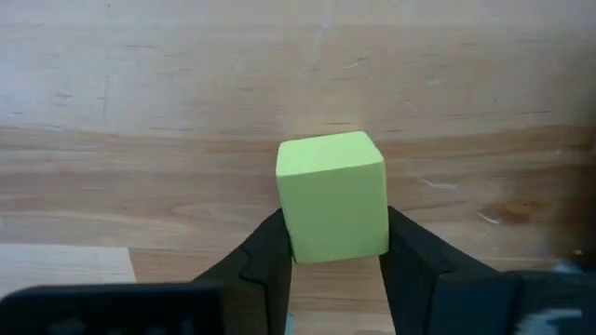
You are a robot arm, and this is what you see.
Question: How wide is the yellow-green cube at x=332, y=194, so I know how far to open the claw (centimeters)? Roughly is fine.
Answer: My estimate is 3 centimeters.

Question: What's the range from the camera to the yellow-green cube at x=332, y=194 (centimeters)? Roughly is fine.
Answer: I'd estimate 8 centimeters.

